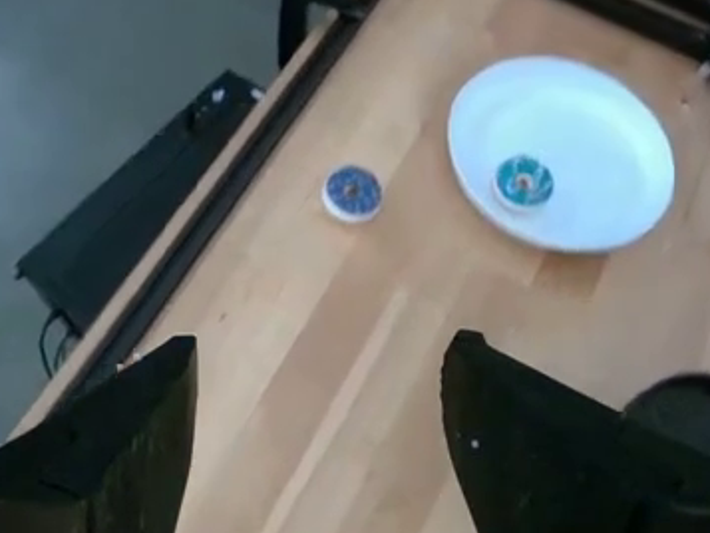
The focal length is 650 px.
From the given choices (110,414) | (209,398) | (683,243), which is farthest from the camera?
(683,243)

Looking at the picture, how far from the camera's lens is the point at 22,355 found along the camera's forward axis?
1216mm

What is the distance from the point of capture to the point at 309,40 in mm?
601

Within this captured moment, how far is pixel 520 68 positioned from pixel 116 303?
416mm

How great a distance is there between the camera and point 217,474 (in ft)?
1.454

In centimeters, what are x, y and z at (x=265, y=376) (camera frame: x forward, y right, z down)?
(47.6, -6.8, 8.2)

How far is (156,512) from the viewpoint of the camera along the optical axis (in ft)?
0.254

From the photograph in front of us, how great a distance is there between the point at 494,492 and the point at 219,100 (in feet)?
3.105

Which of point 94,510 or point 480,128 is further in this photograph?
point 480,128

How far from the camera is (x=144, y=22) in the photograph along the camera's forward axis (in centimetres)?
161.2

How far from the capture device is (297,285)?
0.510 metres

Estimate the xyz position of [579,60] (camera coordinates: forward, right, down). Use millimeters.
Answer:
(653, 214, -200)

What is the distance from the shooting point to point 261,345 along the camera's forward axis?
485 mm

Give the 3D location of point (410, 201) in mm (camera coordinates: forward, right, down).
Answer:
(557, 45, -55)

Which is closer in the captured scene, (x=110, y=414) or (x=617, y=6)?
(x=110, y=414)

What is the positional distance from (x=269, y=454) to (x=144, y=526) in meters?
0.399

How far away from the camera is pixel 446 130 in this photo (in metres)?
0.593

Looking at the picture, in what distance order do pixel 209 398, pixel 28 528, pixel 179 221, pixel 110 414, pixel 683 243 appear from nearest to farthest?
pixel 28 528 < pixel 110 414 < pixel 209 398 < pixel 179 221 < pixel 683 243

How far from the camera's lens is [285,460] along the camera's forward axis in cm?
45.6

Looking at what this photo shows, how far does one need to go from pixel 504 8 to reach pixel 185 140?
0.495 metres

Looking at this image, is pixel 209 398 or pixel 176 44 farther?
pixel 176 44

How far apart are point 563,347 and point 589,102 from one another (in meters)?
0.234

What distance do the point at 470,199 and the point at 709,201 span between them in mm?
215
